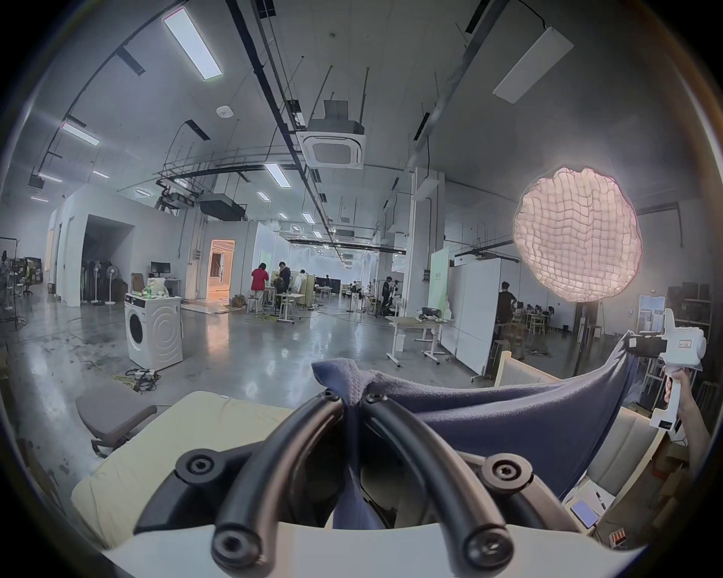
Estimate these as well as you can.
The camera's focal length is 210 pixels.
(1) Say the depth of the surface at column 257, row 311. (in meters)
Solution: Around 5.96 m.
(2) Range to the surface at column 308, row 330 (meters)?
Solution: Depth: 4.98 m.
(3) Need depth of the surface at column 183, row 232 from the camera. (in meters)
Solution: 5.54 m.
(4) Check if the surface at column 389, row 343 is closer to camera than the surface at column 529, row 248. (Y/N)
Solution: N
